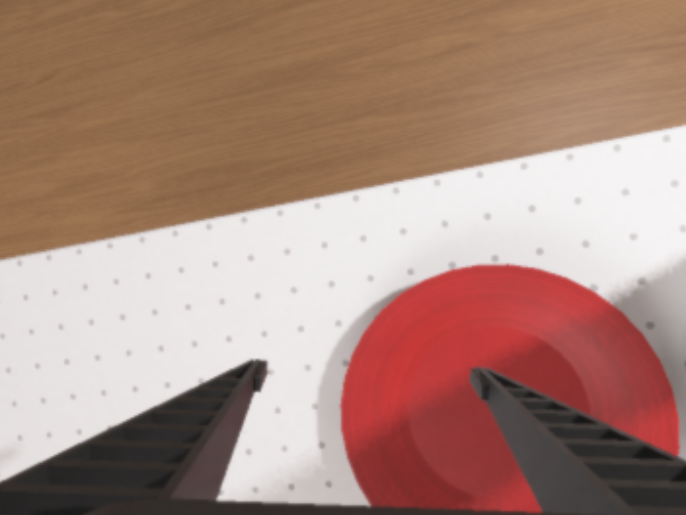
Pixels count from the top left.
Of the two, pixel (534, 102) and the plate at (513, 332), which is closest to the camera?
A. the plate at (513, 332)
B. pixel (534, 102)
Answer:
A. the plate at (513, 332)
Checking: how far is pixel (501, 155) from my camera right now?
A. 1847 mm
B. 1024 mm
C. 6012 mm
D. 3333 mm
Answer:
B. 1024 mm
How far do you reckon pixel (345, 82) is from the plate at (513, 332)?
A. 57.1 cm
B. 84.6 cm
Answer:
B. 84.6 cm
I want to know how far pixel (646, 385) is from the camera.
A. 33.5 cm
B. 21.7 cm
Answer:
A. 33.5 cm
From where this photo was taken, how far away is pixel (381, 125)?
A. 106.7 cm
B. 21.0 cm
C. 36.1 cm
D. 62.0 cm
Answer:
A. 106.7 cm
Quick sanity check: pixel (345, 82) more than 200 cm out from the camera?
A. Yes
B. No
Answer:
B. No
